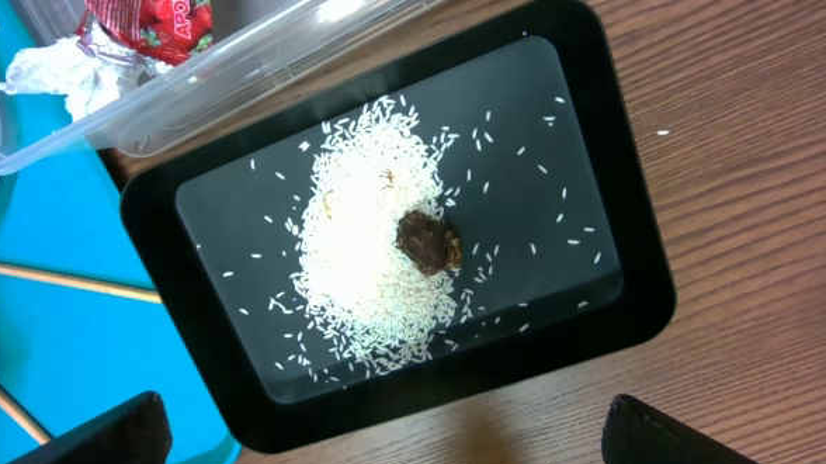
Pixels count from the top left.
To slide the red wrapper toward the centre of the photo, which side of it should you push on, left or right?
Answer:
left
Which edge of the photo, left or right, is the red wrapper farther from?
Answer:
right
